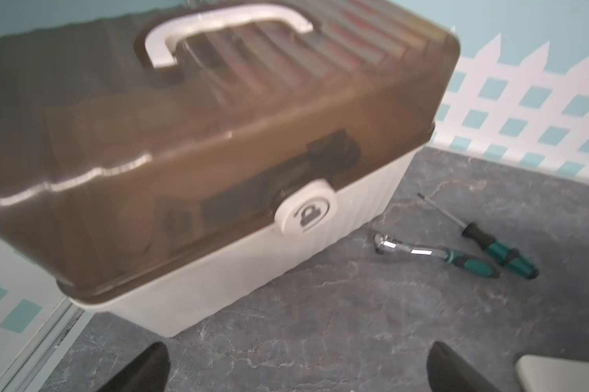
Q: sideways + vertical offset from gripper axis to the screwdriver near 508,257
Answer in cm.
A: right: 25.7 / down: 10.5
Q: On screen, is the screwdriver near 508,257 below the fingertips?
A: no
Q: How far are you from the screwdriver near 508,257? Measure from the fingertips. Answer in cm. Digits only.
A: 34.1
